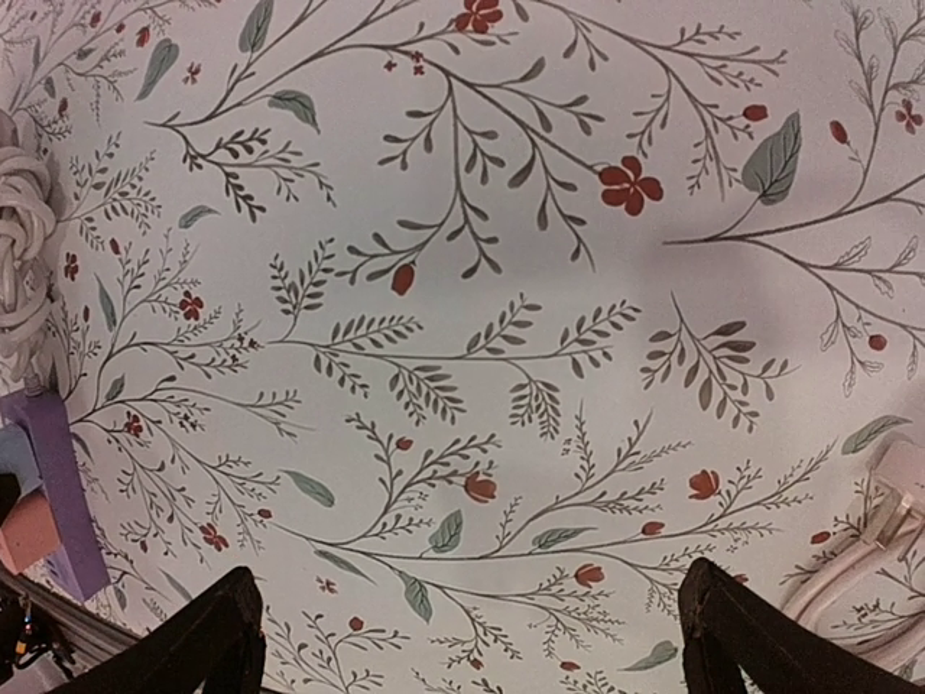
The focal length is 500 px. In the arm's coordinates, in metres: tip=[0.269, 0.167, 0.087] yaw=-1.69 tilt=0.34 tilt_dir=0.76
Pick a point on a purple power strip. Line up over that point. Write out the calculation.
Purple power strip: at (75, 567)
Where the gripper would land: (528, 447)
Gap right in the picture: about -0.301 m
Gap up in the picture: about -0.130 m
Picture right, in the arm's axes = (cos(yaw), sin(yaw)) = (cos(-1.69), sin(-1.69)) = (-0.119, -0.993)
Picture up, in the arm's axes = (-sin(yaw), cos(yaw)) = (0.993, -0.119)
Move = gap right * picture right + gap up * picture up = -0.301 * (-0.119, -0.993) + (-0.130) * (0.993, -0.119) = (-0.093, 0.314) m
Goal = tip + move = (0.269, 0.167) + (-0.093, 0.314) = (0.176, 0.481) m
Length of the move = sqrt((-0.093)^2 + 0.314^2) = 0.327 m
Already lined up (within 0.02 m)? 0.327 >= 0.02, so no
